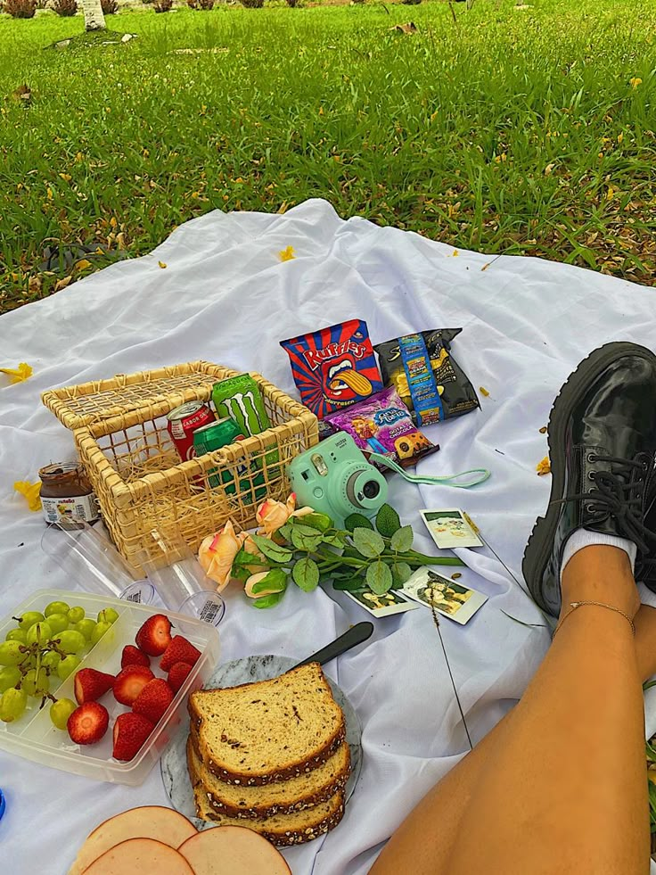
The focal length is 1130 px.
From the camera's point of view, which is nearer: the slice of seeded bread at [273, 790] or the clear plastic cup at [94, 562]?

The slice of seeded bread.

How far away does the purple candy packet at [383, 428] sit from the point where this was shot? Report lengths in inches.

53.5 in.

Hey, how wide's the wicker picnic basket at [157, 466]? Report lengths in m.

0.266 m.

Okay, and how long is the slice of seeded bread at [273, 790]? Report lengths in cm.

12.9 cm.

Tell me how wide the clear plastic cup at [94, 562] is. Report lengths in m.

0.058 m.

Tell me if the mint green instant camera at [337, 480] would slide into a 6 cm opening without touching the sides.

No.

